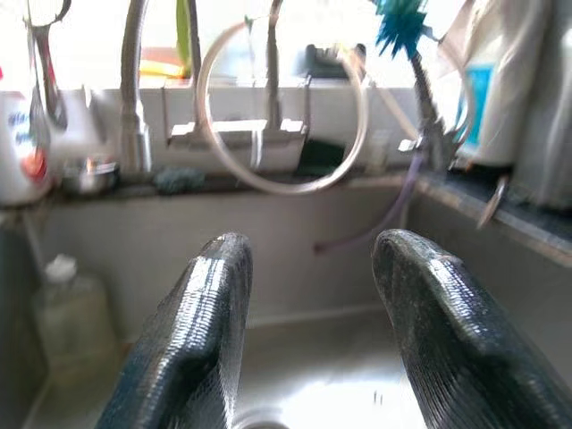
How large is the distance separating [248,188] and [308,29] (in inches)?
9.31

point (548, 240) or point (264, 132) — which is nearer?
point (548, 240)

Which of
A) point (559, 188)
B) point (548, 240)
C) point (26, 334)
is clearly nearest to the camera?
point (548, 240)

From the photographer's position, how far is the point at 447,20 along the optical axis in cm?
50.8

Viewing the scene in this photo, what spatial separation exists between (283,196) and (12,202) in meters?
0.333

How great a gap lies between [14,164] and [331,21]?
455 mm

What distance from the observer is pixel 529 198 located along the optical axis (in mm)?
405

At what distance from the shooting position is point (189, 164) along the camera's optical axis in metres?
0.503

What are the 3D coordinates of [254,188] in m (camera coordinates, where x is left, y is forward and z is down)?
(0.047, 0.488, -0.034)

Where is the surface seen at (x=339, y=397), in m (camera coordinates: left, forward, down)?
(-0.064, 0.448, 0.233)

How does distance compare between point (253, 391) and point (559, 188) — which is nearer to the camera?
point (559, 188)

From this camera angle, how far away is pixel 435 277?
0.069 m

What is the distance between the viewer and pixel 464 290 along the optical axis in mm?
65

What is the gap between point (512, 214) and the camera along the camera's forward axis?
1.281 ft

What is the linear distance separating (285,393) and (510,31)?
1.706 ft

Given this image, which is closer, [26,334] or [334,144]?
[26,334]

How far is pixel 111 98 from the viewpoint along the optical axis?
1.552 feet

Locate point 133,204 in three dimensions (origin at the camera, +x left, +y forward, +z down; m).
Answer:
(0.204, 0.466, -0.012)

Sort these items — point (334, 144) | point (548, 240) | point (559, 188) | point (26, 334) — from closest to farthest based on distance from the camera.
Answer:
point (548, 240)
point (559, 188)
point (26, 334)
point (334, 144)

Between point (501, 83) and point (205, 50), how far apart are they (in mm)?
364

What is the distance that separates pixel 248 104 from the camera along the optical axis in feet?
1.686

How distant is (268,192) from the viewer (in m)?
0.498

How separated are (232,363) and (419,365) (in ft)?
0.124
